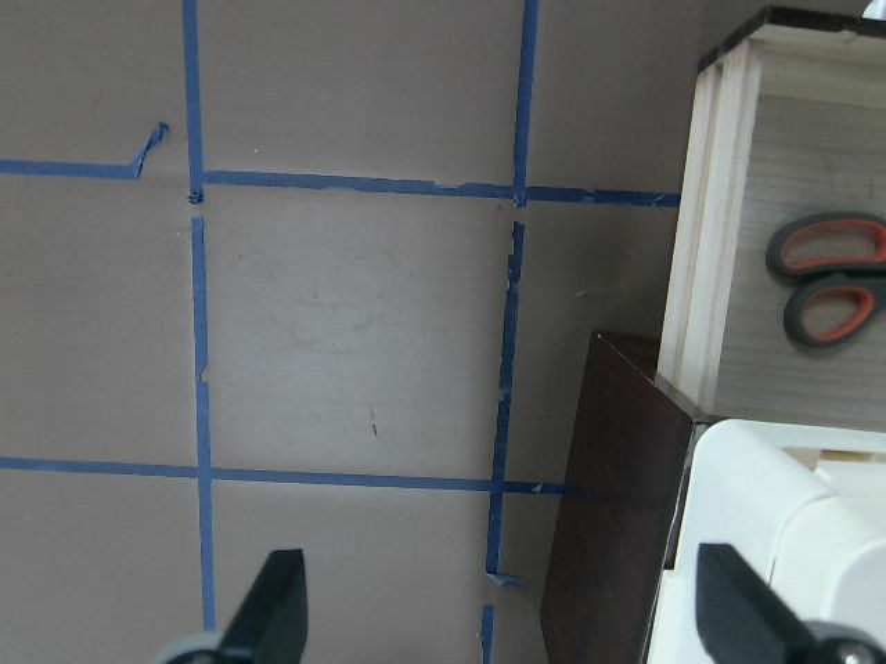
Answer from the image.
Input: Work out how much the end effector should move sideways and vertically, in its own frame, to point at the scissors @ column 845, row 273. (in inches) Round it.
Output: right by 8 inches, up by 3 inches
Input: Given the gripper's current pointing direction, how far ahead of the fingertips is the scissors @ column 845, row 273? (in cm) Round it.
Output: around 22 centimetres
